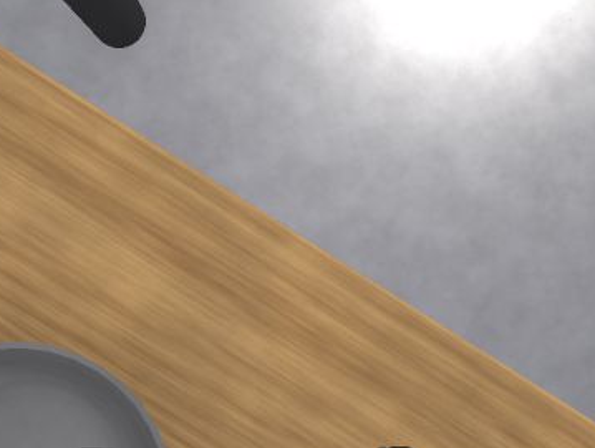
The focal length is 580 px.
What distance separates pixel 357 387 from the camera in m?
0.29

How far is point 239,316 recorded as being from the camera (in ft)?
0.93

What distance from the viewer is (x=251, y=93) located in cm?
97.0

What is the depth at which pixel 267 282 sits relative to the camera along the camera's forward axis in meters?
0.28

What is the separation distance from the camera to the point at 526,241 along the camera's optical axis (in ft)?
3.36

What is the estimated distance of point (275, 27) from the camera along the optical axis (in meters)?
0.97

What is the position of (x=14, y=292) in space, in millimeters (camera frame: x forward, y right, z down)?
(272, -137, 33)

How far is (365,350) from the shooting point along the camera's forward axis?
11.37 inches

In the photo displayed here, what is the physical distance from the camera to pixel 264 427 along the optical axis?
0.29 metres

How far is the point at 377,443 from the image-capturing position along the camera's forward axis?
29.1 cm
